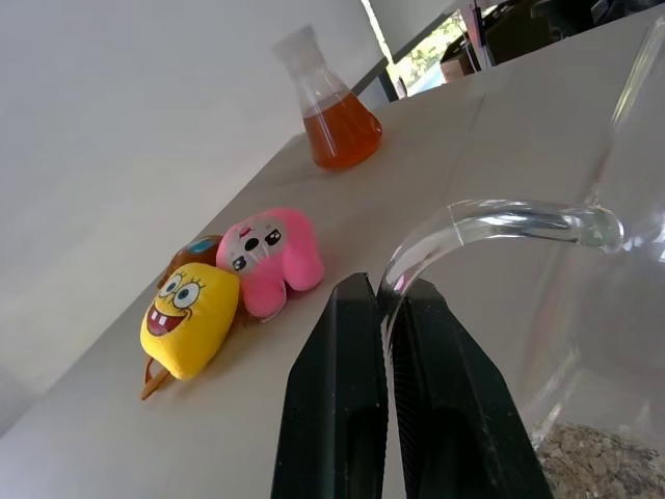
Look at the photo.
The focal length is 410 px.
| the surface at (171, 311) vs the surface at (343, 149) nearer | surface at (171, 311) |
| estimated depth of the surface at (488, 82) (inches) | 20 |
| the surface at (250, 182) depth from viewpoint (inches) | 25 |
| the surface at (330, 96) z distance from camera (inches) | 18 |
